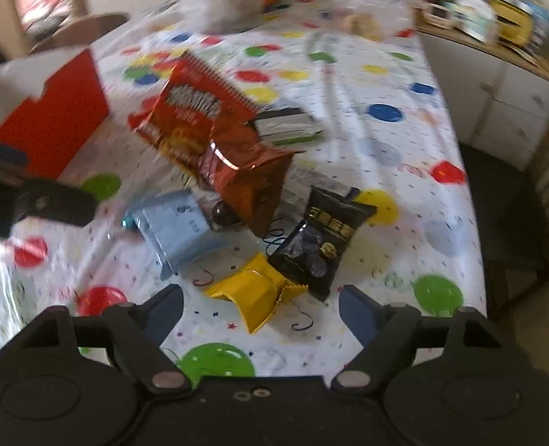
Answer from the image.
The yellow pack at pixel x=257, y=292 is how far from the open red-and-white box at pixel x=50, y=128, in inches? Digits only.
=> 11.8
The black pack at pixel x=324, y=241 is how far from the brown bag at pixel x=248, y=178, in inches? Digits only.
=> 2.9
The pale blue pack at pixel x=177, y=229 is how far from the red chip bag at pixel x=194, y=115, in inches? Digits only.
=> 4.5
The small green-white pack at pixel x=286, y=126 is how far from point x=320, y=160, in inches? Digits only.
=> 2.1
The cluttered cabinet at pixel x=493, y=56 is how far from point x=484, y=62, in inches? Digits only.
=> 1.4
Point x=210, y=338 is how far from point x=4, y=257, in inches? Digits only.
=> 9.6
